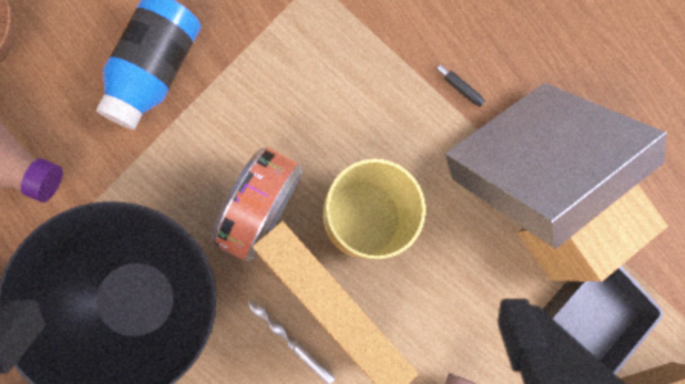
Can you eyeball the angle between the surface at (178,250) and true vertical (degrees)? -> 35
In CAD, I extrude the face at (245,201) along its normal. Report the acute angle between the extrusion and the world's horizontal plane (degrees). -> 82
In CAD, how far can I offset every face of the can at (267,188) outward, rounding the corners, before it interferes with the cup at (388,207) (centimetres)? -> 2.5
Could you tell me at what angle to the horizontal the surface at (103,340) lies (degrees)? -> 42
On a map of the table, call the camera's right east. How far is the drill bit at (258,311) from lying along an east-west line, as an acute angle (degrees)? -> 45
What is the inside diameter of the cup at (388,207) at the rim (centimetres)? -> 7.1
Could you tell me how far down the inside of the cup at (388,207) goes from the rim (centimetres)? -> 6.6
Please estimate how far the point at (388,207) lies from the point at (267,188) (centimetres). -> 13.1
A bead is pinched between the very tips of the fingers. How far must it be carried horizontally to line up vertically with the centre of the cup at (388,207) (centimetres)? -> 9.5
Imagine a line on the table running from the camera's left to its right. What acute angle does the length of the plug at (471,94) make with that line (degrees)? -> 38
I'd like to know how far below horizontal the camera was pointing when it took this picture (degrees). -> 79
